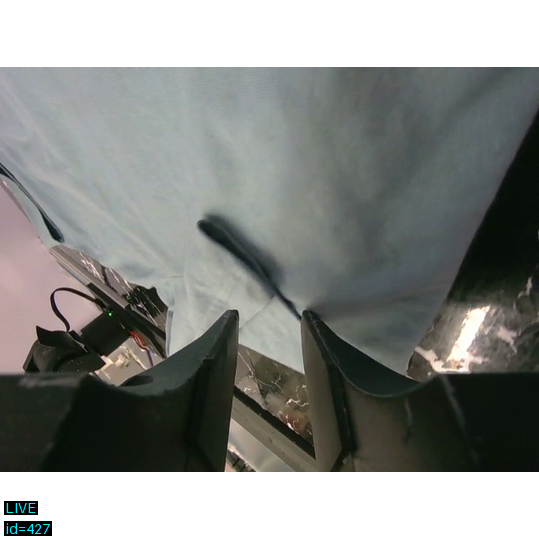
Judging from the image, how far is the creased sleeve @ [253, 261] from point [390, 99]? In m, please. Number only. 0.094
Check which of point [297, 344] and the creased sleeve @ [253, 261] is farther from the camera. point [297, 344]
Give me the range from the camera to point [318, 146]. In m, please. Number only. 0.097
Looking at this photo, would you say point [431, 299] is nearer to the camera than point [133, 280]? Yes.
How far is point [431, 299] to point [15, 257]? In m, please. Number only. 0.826
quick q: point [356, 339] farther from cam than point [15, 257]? No.
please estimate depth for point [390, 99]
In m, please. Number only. 0.076
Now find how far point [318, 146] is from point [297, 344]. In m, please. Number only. 0.112
